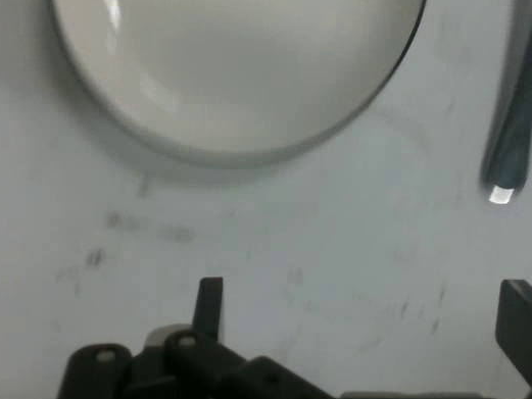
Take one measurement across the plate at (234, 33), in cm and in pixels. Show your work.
Physical size ≈ 16.3 cm
Opposite edges: (68, 54), (403, 54)
Size in the image = 403 - 68 = 335 px
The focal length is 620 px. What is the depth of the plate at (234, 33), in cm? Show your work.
Depth = focal length × physical size / size in the image = 620 × 16.3 / 335 = 30.2 cm
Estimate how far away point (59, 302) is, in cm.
32.3
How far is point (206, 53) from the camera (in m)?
0.317
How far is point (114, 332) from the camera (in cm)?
32.4
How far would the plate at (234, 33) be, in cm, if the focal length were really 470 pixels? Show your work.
Depth = focal length × physical size / size in the image = 470 × 16.3 / 335 = 22.9 cm
